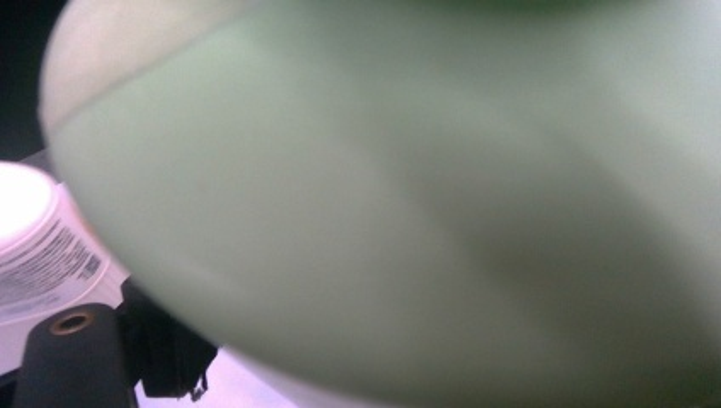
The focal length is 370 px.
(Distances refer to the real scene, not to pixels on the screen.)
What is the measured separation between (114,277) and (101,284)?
0.033 ft

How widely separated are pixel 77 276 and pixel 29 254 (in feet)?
0.09

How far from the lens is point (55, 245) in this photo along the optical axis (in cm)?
17.2

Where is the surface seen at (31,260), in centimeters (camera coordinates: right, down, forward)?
(-14.7, 2.6, 16.4)

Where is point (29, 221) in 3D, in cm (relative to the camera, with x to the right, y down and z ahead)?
(-14.4, 0.8, 16.1)

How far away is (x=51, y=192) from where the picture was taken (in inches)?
6.76

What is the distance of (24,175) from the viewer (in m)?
0.17

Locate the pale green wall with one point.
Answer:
[425,204]

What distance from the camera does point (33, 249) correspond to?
16.3 centimetres

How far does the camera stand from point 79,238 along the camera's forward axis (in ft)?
0.60

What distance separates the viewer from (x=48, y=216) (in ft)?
0.55

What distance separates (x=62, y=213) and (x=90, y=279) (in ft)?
0.14

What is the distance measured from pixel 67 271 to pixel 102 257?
0.070ft

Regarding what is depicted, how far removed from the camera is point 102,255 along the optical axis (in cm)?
20.4

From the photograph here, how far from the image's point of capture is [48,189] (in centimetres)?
17.1
